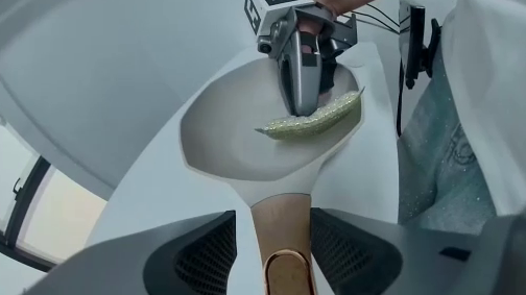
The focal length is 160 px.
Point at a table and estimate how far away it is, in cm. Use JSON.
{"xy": [373, 182], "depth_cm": 20.1}
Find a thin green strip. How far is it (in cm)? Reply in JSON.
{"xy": [312, 119], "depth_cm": 15.8}
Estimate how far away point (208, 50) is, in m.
0.82
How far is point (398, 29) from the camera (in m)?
0.42
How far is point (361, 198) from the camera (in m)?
0.19
